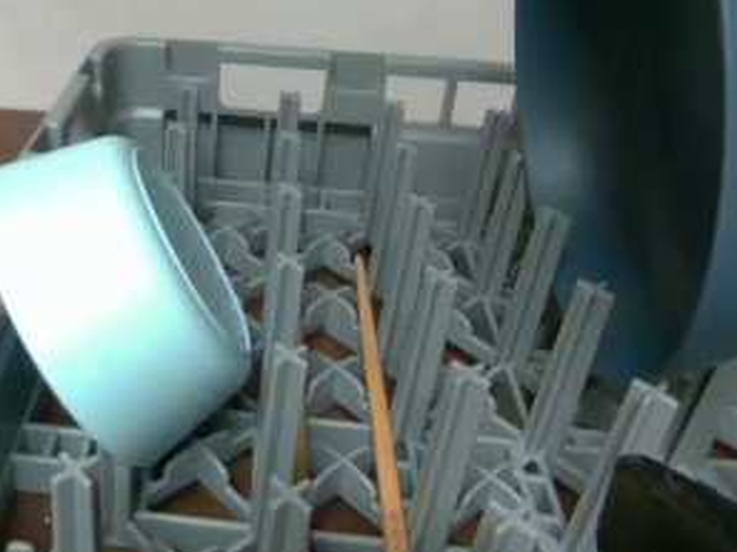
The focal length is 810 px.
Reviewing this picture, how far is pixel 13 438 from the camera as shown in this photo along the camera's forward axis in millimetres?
282

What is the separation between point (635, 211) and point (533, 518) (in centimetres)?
12.6

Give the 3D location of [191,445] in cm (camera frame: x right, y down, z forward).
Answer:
(-6.7, 6.4, 30.1)

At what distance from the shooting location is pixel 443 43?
0.60m

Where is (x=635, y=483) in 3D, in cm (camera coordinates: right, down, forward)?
(2.6, 2.1, 9.2)

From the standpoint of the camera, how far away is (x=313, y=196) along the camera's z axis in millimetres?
491

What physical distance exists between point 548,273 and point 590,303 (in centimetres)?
5.5

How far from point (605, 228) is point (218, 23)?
0.33 meters

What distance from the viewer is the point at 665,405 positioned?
0.844 ft

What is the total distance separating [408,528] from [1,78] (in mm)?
459

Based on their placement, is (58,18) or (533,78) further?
(58,18)

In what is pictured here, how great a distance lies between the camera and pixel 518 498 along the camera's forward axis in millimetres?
316

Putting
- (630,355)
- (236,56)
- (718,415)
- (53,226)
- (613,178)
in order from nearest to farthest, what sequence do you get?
1. (53,226)
2. (630,355)
3. (718,415)
4. (613,178)
5. (236,56)

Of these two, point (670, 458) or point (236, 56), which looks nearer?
point (670, 458)

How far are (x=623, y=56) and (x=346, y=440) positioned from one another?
18.8 centimetres

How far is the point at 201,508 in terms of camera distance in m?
0.29

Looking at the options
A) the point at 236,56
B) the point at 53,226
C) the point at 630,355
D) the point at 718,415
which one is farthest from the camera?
the point at 236,56

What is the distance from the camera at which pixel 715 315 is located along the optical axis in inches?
9.06

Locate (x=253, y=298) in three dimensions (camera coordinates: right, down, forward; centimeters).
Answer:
(-5.8, 1.1, 40.3)

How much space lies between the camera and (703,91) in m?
0.31

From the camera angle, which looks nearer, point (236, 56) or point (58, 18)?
point (236, 56)

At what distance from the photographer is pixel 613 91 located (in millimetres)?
356

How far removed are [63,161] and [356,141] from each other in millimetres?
258
